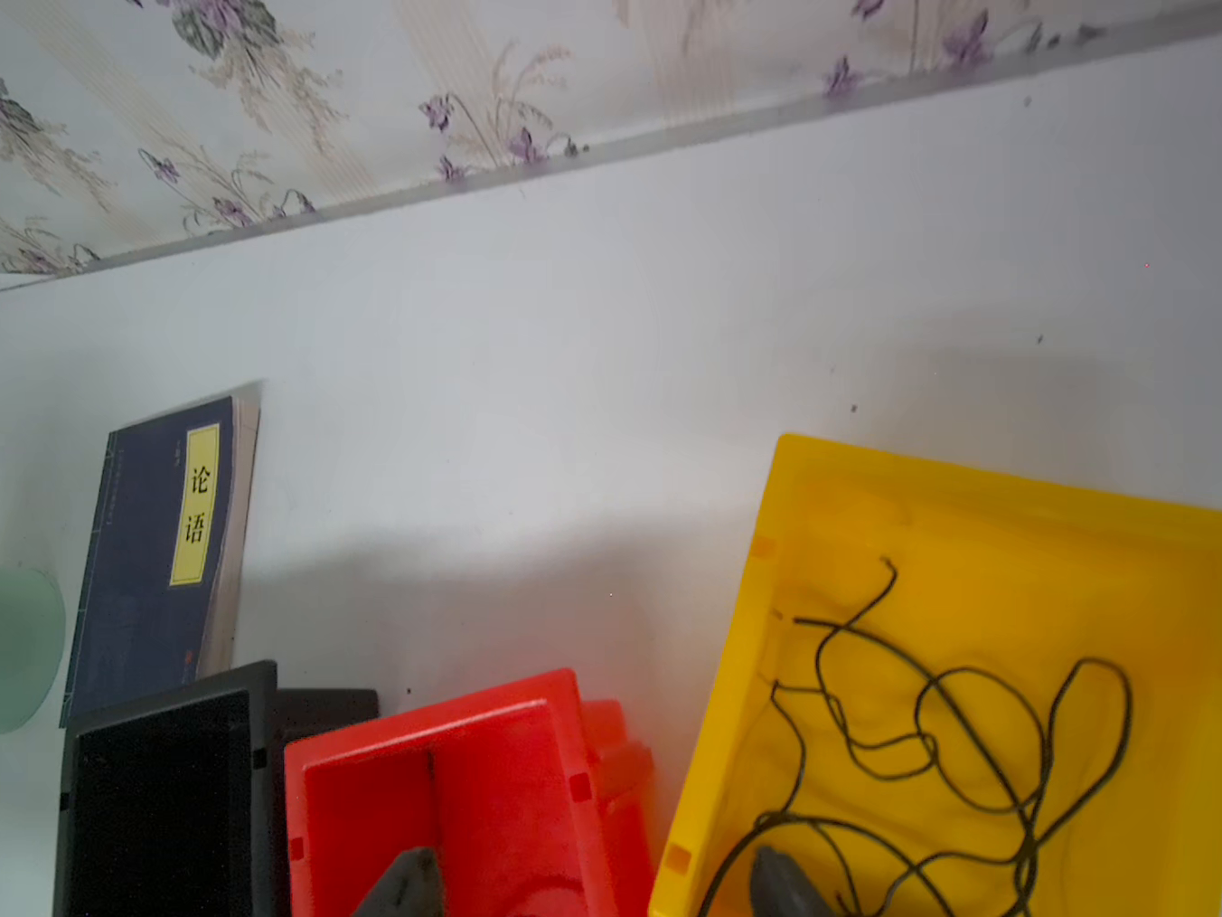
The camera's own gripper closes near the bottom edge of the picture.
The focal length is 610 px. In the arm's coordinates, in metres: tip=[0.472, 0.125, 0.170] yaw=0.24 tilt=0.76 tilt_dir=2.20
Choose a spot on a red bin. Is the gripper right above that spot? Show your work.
Red bin: at (506, 778)
Where the gripper would land: (692, 796)
Error right in the image ≈ -0.097 m
Error up in the image ≈ -0.008 m (measured parallel to the ground, though from here the point appears above the landing spot)
Image right, in the arm's axes = (cos(yaw), sin(yaw)) = (cos(0.24), sin(0.24)) = (0.971, 0.238)
Image up, in the arm's axes = (-sin(yaw), cos(yaw)) = (-0.238, 0.971)
Move = error right · image right + error up · image up = -0.097 · (0.971, 0.238) + (-0.008) · (-0.238, 0.971) = (-0.092, -0.031) m
Target = tip + move = (0.472, 0.125) + (-0.092, -0.031) = (0.380, 0.094) m
Length of the move = √((-0.092)² + (-0.031)²) = 0.097 m
Lined up (within 0.02 m)? 0.097 ≥ 0.02, so no
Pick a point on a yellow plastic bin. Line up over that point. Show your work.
Yellow plastic bin: at (1175, 623)
Where the gripper would land: (692, 796)
Error right in the image ≈ 0.127 m
Error up in the image ≈ 0.045 m
Image right, in the arm's axes = (cos(yaw), sin(yaw)) = (cos(0.24), sin(0.24)) = (0.971, 0.238)
Image up, in the arm's axes = (-sin(yaw), cos(yaw)) = (-0.238, 0.971)
Move = error right · image right + error up · image up = 0.127 · (0.971, 0.238) + 0.045 · (-0.238, 0.971) = (0.113, 0.074) m
Target = tip + move = (0.472, 0.125) + (0.113, 0.074) = (0.585, 0.199) m
Length of the move = √(0.113² + 0.074²) = 0.135 m
Lined up to begin with (within 0.02 m)? 0.135 ≥ 0.02, so no
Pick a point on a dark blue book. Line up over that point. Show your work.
Dark blue book: at (156, 616)
Where the gripper would land: (692, 796)
Error right in the image ≈ -0.328 m
Error up in the image ≈ 0.067 m
Image right, in the arm's axes = (cos(yaw), sin(yaw)) = (cos(0.24), sin(0.24)) = (0.971, 0.238)
Image up, in the arm's axes = (-sin(yaw), cos(yaw)) = (-0.238, 0.971)
Move = error right · image right + error up · image up = -0.328 · (0.971, 0.238) + 0.067 · (-0.238, 0.971) = (-0.334, -0.013) m
Target = tip + move = (0.472, 0.125) + (-0.334, -0.013) = (0.138, 0.112) m
Length of the move = √((-0.334)² + (-0.013)²) = 0.334 m
Lined up to begin with (within 0.02 m)? 0.334 ≥ 0.02, so no
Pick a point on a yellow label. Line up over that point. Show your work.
Yellow label: at (205, 439)
Where the gripper would land: (692, 796)
Error right in the image ≈ -0.306 m
Error up in the image ≈ 0.168 m
Image right, in the arm's axes = (cos(yaw), sin(yaw)) = (cos(0.24), sin(0.24)) = (0.971, 0.238)
Image up, in the arm's axes = (-sin(yaw), cos(yaw)) = (-0.238, 0.971)
Move = error right · image right + error up · image up = -0.306 · (0.971, 0.238) + 0.168 · (-0.238, 0.971) = (-0.337, 0.090) m
Target = tip + move = (0.472, 0.125) + (-0.337, 0.090) = (0.135, 0.215) m
Length of the move = √((-0.337)² + 0.090²) = 0.349 m
Lined up to begin with (within 0.02 m)? 0.349 ≥ 0.02, so no
